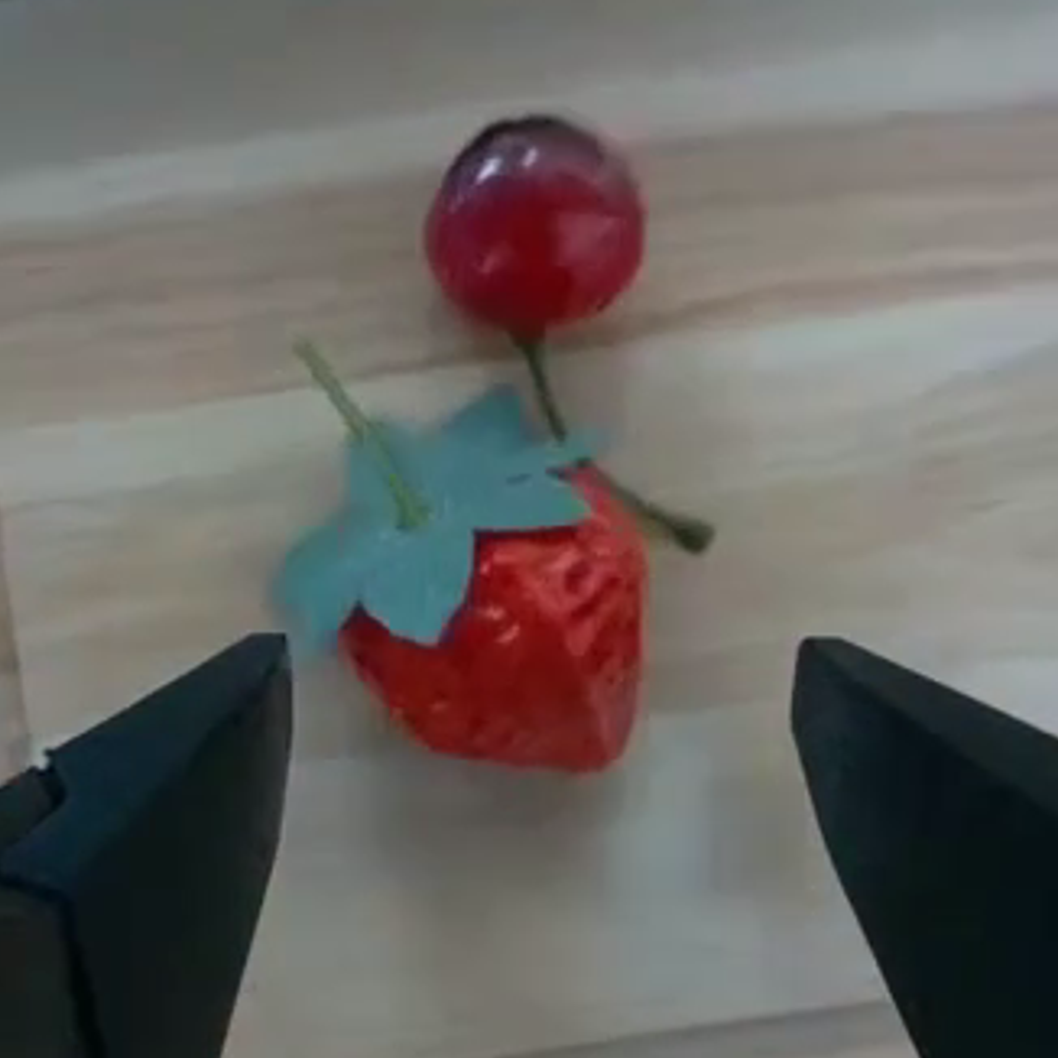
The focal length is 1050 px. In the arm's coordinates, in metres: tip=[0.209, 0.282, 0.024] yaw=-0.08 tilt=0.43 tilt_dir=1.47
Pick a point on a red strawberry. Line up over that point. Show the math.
Red strawberry: at (507, 634)
Spot straight below the gripper: (547, 681)
Error right in the image ≈ -0.004 m
Error up in the image ≈ 0.006 m
Image right, in the arm's axes = (cos(yaw), sin(yaw)) = (cos(-0.08), sin(-0.08)) = (0.997, -0.080)
Image up, in the arm's axes = (-sin(yaw), cos(yaw)) = (0.080, 0.997)
Move = error right * image right + error up * image up = -0.004 * (0.997, -0.080) + 0.006 * (0.080, 0.997) = (-0.004, 0.006) m
New position = tip + move = (0.209, 0.282) + (-0.004, 0.006) = (0.205, 0.288) m
Distance to move = sqrt((-0.004)^2 + 0.006^2) = 0.007 m
Lined up before the move (within 0.02 m)? 0.007 < 0.02, so yes
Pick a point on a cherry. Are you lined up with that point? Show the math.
Cherry: at (533, 222)
Spot straight below the gripper: (547, 681)
Error right in the image ≈ -0.001 m
Error up in the image ≈ 0.048 m
Image right, in the arm's axes = (cos(yaw), sin(yaw)) = (cos(-0.08), sin(-0.08)) = (0.997, -0.080)
Image up, in the arm's axes = (-sin(yaw), cos(yaw)) = (0.080, 0.997)
Move = error right * image right + error up * image up = -0.001 * (0.997, -0.080) + 0.048 * (0.080, 0.997) = (0.003, 0.048) m
New position = tip + move = (0.209, 0.282) + (0.003, 0.048) = (0.212, 0.330) m
Distance to move = sqrt(0.003^2 + 0.048^2) = 0.048 m
Lined up (within 0.02 m)? 0.048 >= 0.02, so no
